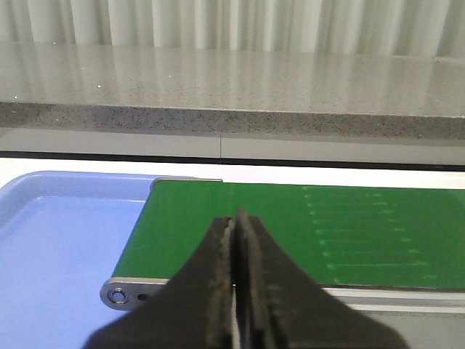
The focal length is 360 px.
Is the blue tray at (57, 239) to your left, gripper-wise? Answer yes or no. yes
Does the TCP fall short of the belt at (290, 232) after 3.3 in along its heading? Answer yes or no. yes
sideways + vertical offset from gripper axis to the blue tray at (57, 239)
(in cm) Left: 19.0 cm and down: 15.0 cm.
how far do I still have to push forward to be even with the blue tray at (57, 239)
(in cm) Approx. 24.9 cm.
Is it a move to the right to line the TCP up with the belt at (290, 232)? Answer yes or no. yes
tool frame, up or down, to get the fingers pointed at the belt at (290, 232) Down.
